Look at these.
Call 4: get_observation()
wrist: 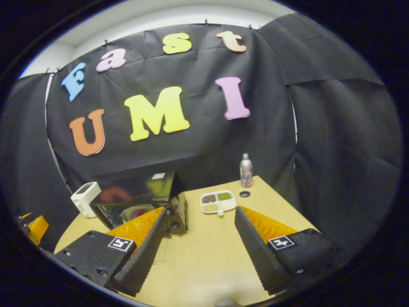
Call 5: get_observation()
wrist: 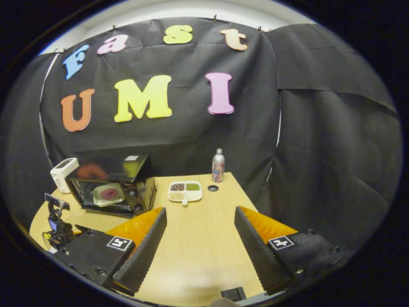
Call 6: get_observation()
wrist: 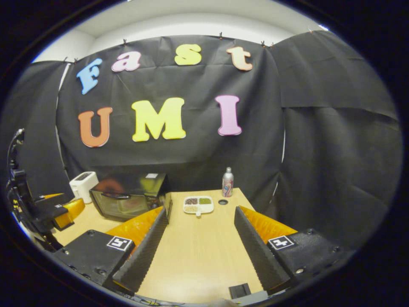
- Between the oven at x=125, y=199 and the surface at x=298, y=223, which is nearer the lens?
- The oven at x=125, y=199.
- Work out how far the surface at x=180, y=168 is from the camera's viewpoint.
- 0.868m.
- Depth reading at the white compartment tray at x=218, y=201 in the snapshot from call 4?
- 0.574m.
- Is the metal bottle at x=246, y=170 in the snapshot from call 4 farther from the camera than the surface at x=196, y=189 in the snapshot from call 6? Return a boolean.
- False
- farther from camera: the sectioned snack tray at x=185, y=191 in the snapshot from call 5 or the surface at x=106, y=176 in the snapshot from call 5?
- The sectioned snack tray at x=185, y=191 in the snapshot from call 5.
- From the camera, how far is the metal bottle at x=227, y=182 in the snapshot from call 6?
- 0.724m.
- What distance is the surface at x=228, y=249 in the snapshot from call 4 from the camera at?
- 0.322m.
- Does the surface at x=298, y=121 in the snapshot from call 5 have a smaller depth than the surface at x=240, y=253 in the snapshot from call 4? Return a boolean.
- False
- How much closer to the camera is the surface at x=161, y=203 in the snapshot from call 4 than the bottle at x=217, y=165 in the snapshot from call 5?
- 0.302m.
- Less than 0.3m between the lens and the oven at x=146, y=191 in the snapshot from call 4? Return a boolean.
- False
